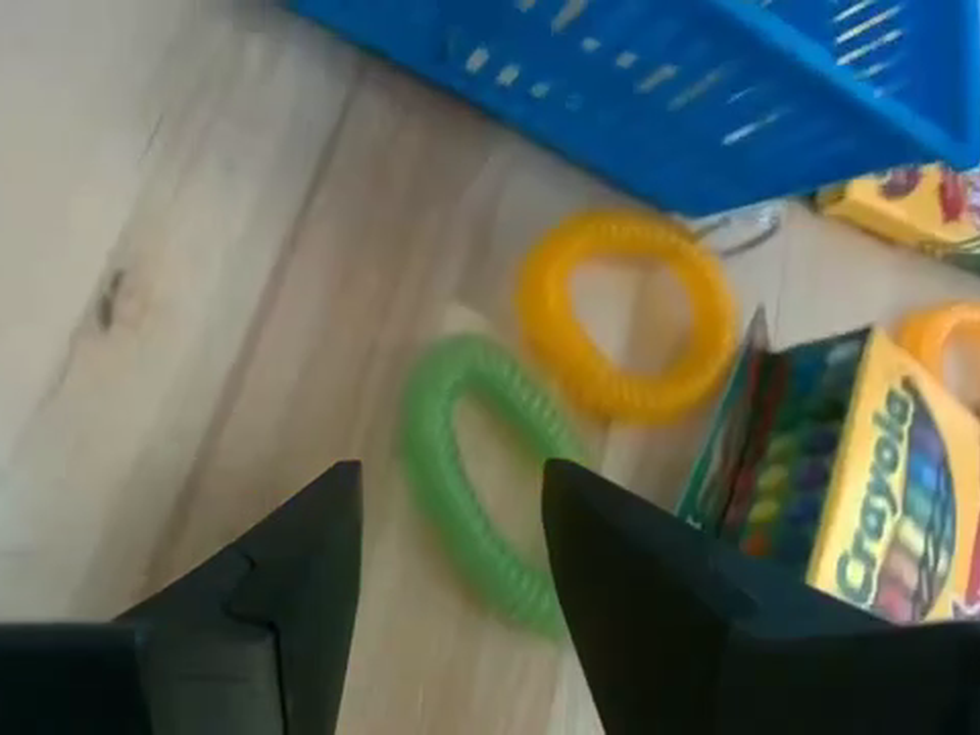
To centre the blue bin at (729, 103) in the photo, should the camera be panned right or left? Right
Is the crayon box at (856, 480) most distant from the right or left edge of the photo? Left
